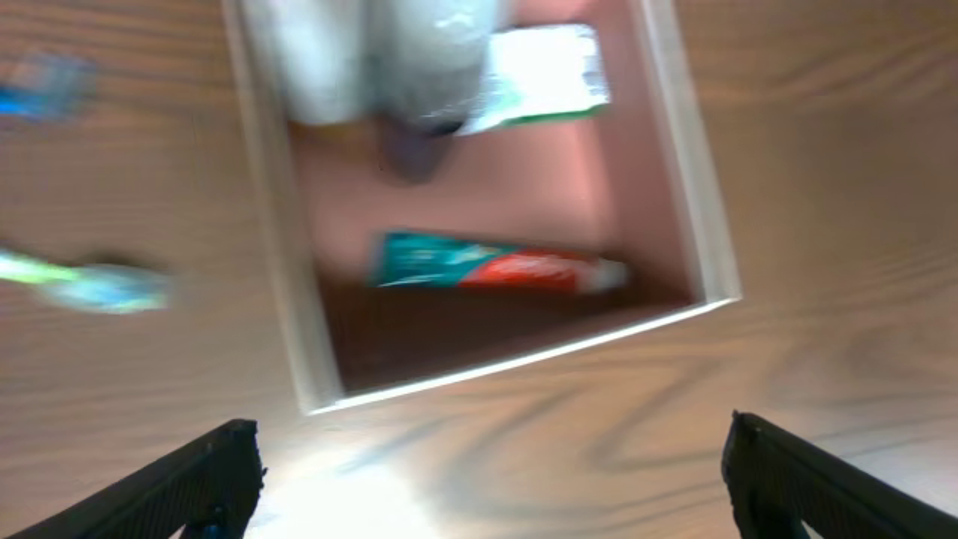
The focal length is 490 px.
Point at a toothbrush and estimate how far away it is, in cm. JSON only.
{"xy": [108, 289], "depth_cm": 24.3}
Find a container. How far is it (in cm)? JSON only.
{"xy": [596, 186], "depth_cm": 31.6}
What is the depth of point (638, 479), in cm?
31.0
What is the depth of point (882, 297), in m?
0.371
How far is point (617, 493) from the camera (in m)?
0.306
